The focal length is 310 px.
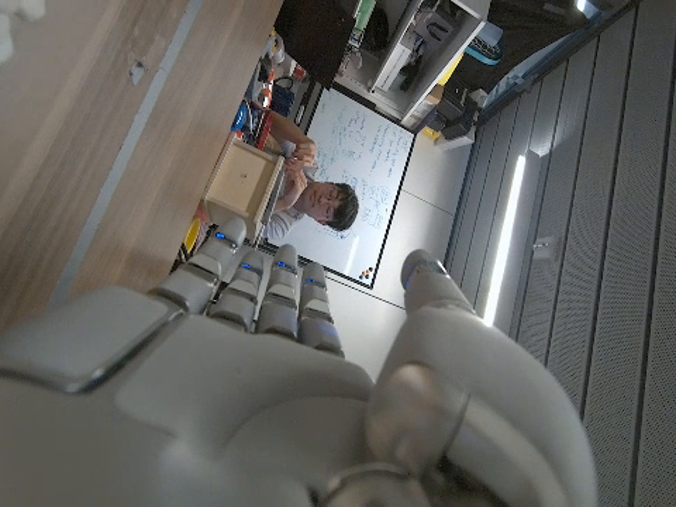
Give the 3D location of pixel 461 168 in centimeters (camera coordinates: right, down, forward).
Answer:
(105.1, -66.8, 265.7)

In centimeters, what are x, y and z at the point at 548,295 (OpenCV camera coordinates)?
(109.7, 20.1, 160.6)

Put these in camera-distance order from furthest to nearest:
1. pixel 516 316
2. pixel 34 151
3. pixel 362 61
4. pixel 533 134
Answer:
pixel 362 61, pixel 533 134, pixel 516 316, pixel 34 151

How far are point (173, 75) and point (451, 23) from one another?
7.085 feet

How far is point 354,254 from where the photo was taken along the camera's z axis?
2.10 meters

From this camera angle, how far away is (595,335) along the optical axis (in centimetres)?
132.9

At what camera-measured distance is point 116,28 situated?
0.654ft

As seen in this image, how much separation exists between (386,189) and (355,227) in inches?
13.76

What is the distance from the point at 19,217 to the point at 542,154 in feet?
7.87

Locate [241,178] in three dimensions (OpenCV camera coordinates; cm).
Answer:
(-18.7, -13.5, 61.0)

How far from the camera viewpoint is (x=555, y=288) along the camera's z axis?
1579 millimetres

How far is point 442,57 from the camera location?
200.2 centimetres

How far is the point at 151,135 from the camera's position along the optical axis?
285 mm

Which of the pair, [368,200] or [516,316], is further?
[368,200]

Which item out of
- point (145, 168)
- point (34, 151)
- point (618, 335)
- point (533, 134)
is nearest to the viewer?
point (34, 151)

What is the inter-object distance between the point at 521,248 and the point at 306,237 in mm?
1316

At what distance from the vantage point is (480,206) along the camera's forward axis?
2371 millimetres

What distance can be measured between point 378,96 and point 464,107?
64.4 cm

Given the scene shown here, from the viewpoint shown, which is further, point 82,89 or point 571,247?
point 571,247

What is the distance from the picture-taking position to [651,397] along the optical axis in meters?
1.08

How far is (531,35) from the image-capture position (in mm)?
1935

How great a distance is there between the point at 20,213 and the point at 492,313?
1.92m
